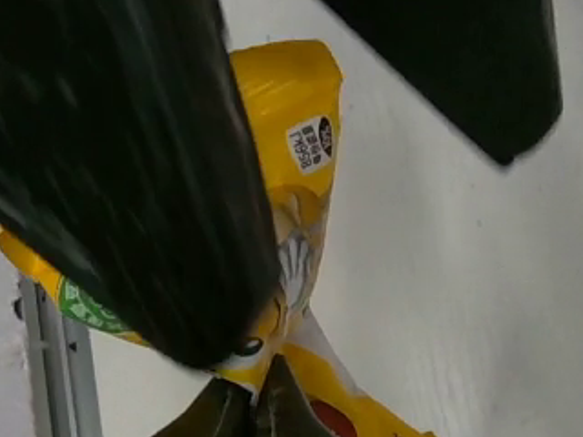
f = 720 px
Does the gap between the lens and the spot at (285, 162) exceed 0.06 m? Yes
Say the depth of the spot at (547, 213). 0.245 m
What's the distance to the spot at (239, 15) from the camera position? 0.344 m
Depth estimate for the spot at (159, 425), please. 0.311 m
